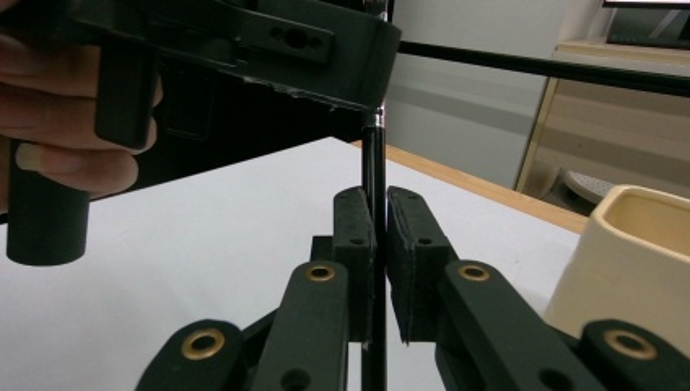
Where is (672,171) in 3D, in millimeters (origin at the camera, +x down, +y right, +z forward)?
(-73, 1037, 1108)

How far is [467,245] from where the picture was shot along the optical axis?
0.350 meters

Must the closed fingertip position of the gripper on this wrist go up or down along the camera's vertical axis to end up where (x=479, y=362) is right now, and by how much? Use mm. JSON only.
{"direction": "down", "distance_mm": 19}

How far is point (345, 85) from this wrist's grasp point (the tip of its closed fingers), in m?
0.040

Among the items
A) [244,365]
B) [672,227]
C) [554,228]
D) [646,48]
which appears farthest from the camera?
[646,48]

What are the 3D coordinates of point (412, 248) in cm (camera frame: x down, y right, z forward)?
(1.1, 1.4, 7.4)

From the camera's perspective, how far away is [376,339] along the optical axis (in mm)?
84

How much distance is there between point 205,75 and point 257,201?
0.857 ft

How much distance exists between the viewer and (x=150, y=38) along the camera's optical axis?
0.088 metres

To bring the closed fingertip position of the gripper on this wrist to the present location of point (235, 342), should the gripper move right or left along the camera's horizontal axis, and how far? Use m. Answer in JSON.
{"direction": "left", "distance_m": 0.026}

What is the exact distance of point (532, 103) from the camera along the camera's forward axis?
4.284ft

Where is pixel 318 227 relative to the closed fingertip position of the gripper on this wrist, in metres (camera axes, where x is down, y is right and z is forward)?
(0.027, -0.036, 0.251)

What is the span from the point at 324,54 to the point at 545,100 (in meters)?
1.428

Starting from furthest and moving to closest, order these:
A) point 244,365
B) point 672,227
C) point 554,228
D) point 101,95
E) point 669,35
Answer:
point 669,35
point 554,228
point 672,227
point 101,95
point 244,365

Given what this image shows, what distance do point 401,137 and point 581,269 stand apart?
163.7 centimetres

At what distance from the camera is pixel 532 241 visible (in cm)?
35.8

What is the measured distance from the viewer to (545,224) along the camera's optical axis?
1.277 ft

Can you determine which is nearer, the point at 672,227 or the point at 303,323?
the point at 303,323

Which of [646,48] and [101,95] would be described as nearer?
[101,95]

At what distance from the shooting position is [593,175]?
1.264m

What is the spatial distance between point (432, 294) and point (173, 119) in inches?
5.46

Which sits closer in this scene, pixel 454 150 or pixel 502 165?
pixel 502 165

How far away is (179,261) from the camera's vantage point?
307 mm

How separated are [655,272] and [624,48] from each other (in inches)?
53.41

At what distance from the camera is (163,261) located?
12.06 inches

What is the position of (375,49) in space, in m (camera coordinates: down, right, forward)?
(-0.040, 0.008, 0.097)

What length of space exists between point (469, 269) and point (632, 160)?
1.449 metres
